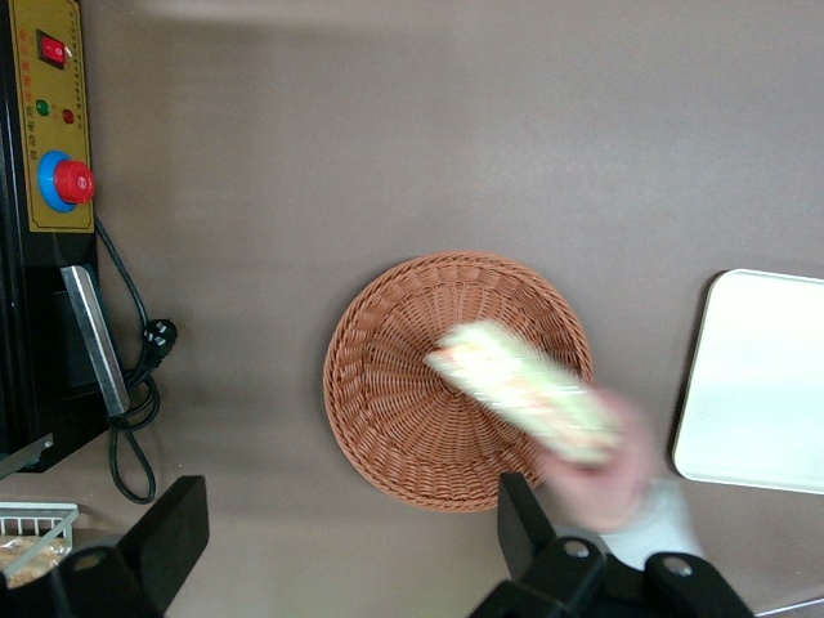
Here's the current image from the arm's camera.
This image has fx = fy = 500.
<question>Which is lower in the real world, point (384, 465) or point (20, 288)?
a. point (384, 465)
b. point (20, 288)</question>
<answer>a</answer>
